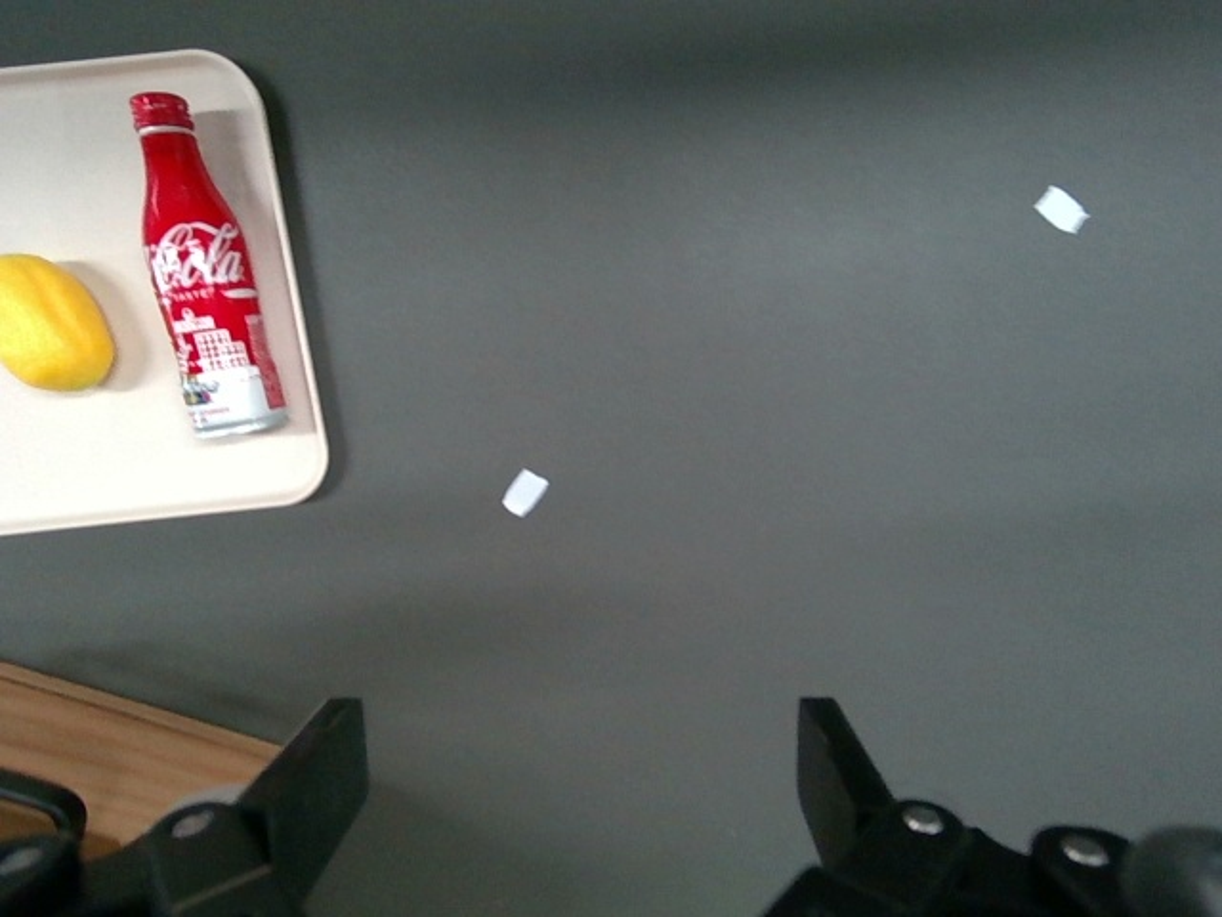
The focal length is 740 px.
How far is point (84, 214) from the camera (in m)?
0.438
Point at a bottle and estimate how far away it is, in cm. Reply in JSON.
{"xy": [197, 253], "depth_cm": 39.7}
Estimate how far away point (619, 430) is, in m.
0.471
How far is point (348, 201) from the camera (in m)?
0.440
